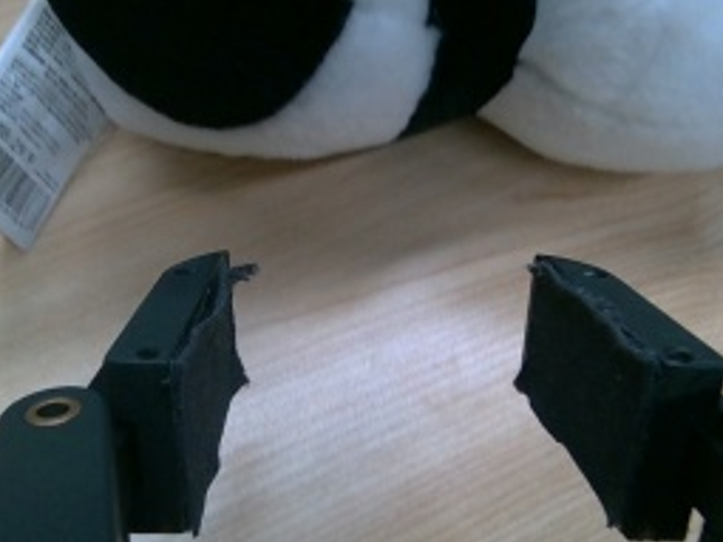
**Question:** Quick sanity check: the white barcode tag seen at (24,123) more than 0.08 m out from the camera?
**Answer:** yep

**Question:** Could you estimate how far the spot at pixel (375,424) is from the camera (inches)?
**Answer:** 6 in

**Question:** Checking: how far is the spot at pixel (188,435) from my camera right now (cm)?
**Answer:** 8 cm

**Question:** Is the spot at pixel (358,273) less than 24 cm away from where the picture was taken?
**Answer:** yep

